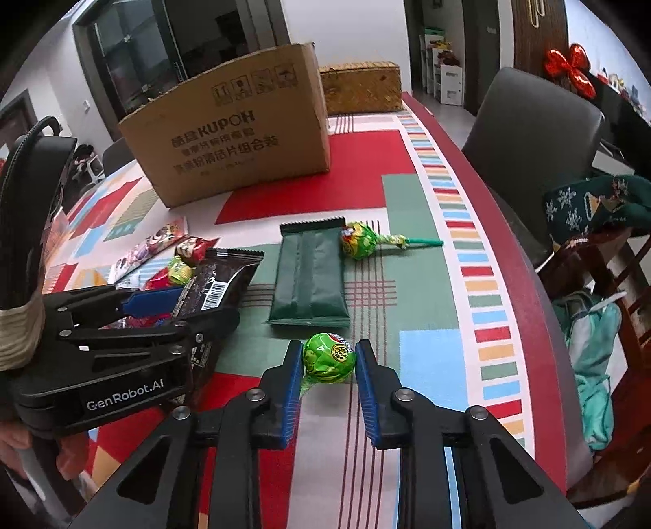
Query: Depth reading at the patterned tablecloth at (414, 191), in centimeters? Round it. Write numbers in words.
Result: twenty-two centimetres
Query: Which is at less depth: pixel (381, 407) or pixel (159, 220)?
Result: pixel (381, 407)
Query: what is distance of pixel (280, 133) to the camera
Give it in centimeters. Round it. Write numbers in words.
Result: twenty-two centimetres
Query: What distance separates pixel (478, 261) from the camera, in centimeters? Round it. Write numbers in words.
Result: sixteen centimetres
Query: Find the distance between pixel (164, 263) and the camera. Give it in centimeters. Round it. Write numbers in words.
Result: twenty-two centimetres
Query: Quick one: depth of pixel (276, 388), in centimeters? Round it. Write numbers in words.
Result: eight centimetres
